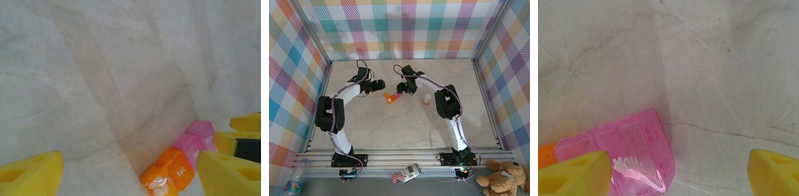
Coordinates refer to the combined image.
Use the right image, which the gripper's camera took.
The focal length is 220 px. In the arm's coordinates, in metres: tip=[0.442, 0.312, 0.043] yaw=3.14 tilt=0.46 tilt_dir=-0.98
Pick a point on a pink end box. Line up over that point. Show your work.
Pink end box: at (635, 156)
Spot straight below the gripper: (690, 141)
Gap right in the image ≈ -0.022 m
Gap up in the image ≈ -0.002 m
Image right, in the arm's axes = (cos(yaw), sin(yaw)) = (cos(3.14), sin(3.14)) = (-1.000, 0.002)
Image up, in the arm's axes = (-sin(yaw), cos(yaw)) = (-0.002, -1.000)
Move = gap right × image right + gap up × image up = -0.022 × (-1.000, 0.002) + (-0.002) × (-0.002, -1.000) = (0.022, 0.002) m
New position = tip + move = (0.442, 0.312) + (0.022, 0.002) = (0.464, 0.314) m
Distance to move = √(0.022² + 0.002²) = 0.022 m
Lined up already (within 0.02 m)? 0.022 ≥ 0.02, so no
